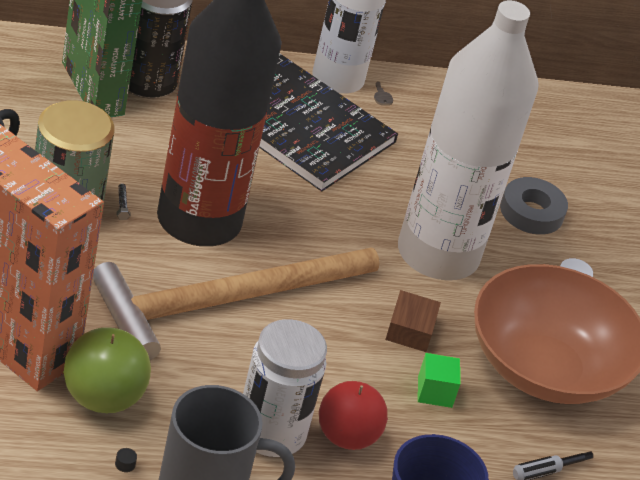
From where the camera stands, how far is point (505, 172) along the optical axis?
194.2 centimetres

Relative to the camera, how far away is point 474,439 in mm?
1869

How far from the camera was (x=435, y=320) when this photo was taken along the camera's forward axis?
194.0cm

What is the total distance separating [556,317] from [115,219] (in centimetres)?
45.4

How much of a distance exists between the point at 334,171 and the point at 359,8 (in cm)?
18.3

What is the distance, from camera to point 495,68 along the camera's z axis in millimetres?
1856

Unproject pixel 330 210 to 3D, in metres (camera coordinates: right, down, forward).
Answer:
(0.011, -0.031, 2.067)

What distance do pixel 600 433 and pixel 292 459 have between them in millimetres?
351

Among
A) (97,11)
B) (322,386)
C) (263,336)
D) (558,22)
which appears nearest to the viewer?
(263,336)

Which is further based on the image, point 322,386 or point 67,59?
point 67,59

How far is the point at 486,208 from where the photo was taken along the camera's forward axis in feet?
6.442

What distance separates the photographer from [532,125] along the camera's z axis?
2.234m

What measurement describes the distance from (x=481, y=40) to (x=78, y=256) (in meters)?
0.437

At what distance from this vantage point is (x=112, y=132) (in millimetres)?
1927

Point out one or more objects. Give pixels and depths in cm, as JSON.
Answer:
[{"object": "bolt", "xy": [123, 209], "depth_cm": 199.1}, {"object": "jar", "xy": [286, 380], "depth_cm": 173.4}]

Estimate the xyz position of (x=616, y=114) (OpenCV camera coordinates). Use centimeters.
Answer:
(34.0, -14.4, 227.8)

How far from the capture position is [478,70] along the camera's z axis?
1.862 m

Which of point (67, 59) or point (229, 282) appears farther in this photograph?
point (67, 59)
